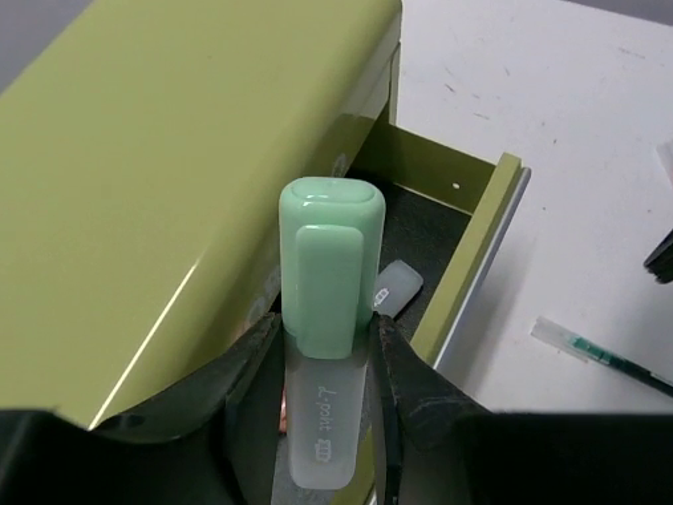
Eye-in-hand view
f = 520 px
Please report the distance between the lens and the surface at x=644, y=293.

0.390m.

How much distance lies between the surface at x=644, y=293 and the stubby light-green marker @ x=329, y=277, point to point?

0.355m.

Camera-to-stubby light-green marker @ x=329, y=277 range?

0.127m.

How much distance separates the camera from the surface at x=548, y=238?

0.417m.

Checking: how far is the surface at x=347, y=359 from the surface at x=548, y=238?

0.320m.

